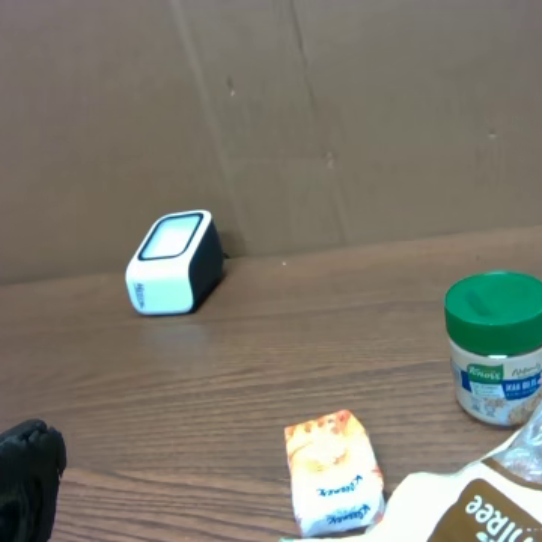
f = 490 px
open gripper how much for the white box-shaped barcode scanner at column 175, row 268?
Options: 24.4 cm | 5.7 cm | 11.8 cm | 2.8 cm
11.8 cm
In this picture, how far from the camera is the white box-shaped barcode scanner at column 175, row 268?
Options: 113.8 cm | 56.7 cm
56.7 cm
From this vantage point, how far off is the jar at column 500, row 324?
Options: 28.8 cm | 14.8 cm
28.8 cm
